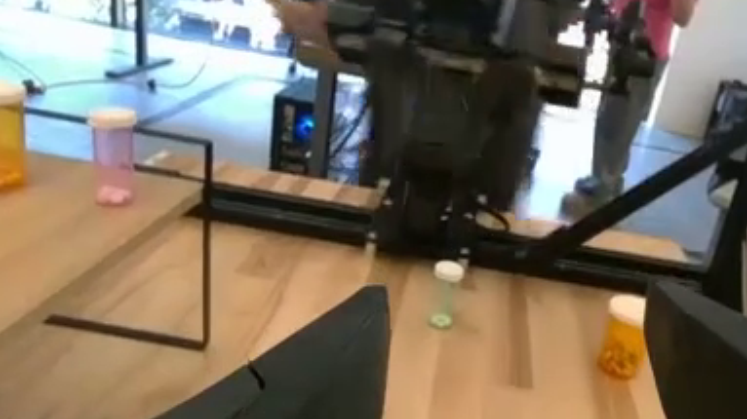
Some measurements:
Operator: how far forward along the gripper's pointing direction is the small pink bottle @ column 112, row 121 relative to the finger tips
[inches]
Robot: 12 inches
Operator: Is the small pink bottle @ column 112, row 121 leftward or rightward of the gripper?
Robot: left
